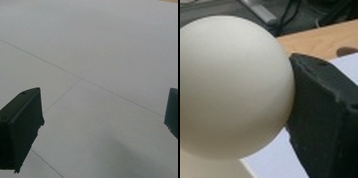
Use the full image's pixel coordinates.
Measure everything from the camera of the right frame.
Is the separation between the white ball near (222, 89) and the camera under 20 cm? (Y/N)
Y.
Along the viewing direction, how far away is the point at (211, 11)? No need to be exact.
The camera is 205 cm from the point at (211, 11).
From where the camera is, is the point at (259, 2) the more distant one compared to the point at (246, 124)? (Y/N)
Y.
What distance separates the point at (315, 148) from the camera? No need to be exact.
Looks like 10 cm.
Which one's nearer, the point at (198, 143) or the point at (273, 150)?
The closer one is the point at (198, 143).
